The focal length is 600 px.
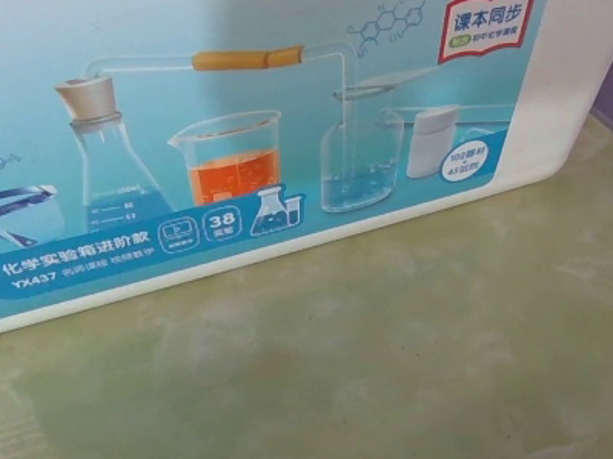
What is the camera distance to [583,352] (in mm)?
187

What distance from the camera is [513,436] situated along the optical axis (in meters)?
0.167

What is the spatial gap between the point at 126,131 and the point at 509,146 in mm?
132

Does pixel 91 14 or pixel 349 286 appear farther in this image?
pixel 349 286

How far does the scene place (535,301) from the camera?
0.664ft

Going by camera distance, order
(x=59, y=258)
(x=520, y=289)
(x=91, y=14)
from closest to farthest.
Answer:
(x=91, y=14) < (x=59, y=258) < (x=520, y=289)

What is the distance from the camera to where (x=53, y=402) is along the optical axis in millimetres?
184

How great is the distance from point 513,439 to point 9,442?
0.475 feet

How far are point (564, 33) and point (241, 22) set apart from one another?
103 mm

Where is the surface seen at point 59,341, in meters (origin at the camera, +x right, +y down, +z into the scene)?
(-0.080, 0.037, 0.200)

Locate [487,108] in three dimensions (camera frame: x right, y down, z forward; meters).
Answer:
(0.060, -0.040, 0.194)

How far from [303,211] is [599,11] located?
0.113 m

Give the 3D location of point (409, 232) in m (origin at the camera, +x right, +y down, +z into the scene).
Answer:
(0.040, 0.001, 0.229)

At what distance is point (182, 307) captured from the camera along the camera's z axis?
0.208 metres

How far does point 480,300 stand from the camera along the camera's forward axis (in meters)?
0.204

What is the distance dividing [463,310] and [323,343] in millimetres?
49

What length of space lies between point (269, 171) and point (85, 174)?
1.99 inches

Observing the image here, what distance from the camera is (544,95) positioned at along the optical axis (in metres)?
0.200

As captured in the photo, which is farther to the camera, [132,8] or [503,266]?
[503,266]

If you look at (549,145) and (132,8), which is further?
(549,145)

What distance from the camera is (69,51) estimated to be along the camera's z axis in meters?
0.136

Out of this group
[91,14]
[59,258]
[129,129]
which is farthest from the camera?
[59,258]

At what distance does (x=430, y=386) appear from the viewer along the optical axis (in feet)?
0.594
